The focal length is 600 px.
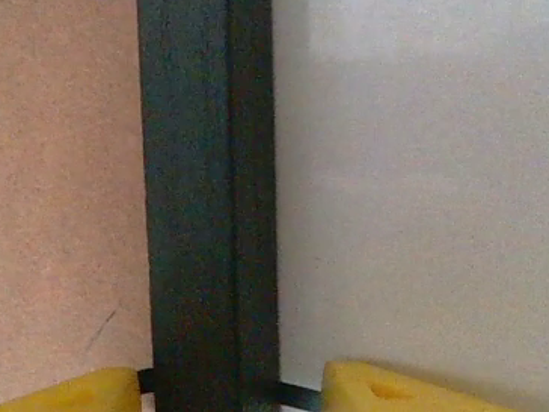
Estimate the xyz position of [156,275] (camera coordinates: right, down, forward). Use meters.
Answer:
(-0.018, 0.010, 0.090)

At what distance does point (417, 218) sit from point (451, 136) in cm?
1.2

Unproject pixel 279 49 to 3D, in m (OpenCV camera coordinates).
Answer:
(0.001, -0.024, 0.090)

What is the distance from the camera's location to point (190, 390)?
9.0 cm

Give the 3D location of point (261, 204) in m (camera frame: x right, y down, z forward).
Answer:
(-0.002, 0.000, 0.090)

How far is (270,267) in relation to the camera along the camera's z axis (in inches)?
3.69

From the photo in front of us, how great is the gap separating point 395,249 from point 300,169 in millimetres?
18

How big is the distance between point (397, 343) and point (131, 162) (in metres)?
0.049

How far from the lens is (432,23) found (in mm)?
81

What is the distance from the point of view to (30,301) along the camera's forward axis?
109 millimetres

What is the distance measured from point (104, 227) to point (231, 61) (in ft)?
0.125

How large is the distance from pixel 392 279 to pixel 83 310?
0.054 m

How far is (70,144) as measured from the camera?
0.327ft

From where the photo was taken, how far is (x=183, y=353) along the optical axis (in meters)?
0.089

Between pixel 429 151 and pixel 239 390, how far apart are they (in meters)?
0.043

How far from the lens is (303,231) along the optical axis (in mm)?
93

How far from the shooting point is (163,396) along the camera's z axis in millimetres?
92

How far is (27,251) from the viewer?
0.107 m
